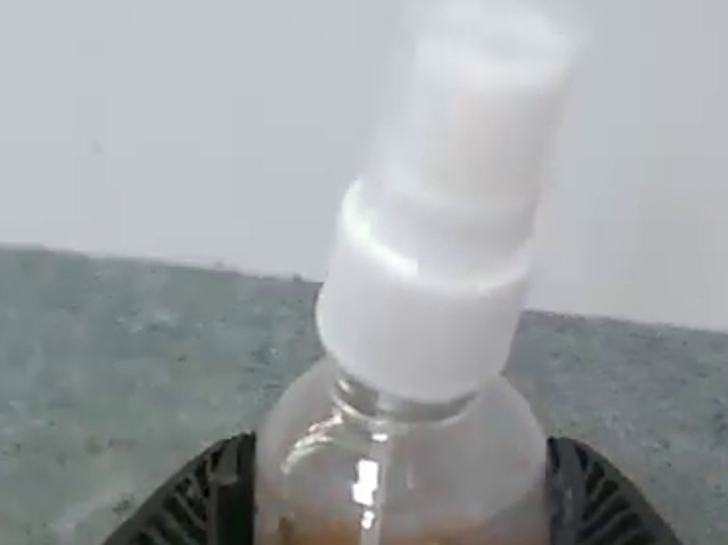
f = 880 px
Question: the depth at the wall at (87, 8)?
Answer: About 30.4 cm

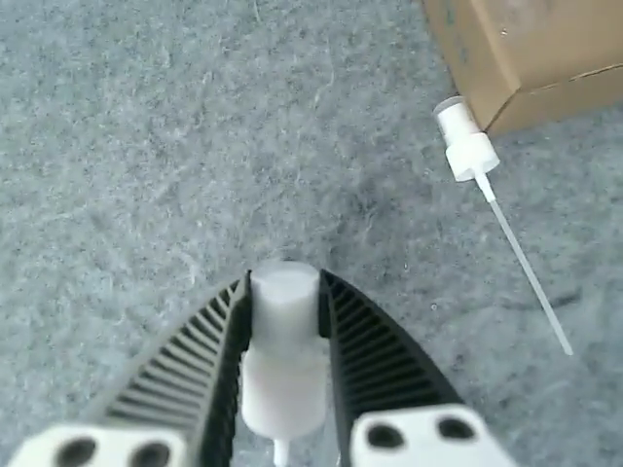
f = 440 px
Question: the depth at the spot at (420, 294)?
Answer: About 23.5 cm

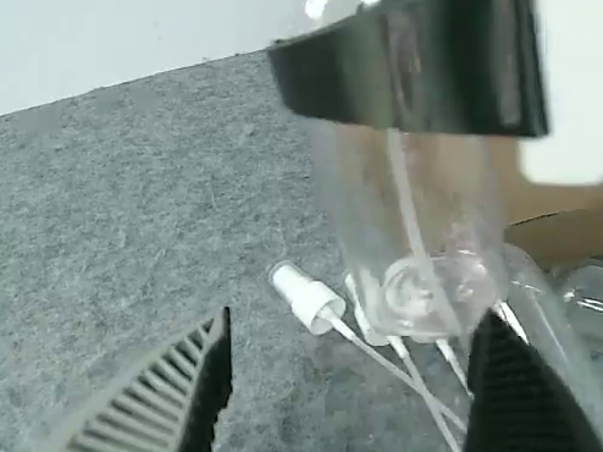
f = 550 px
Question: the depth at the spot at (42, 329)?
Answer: About 27.2 cm

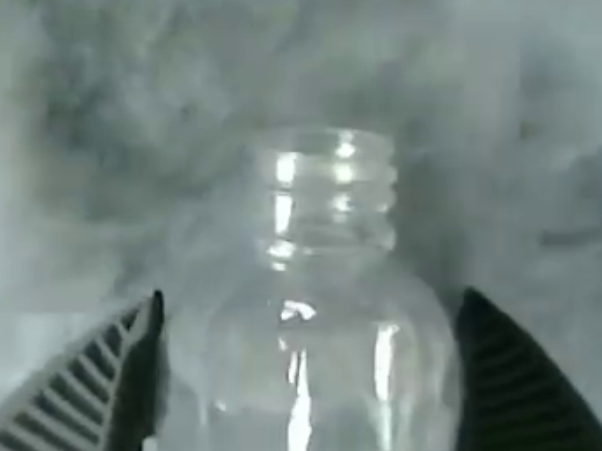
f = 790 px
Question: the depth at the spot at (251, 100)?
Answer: About 11.6 cm

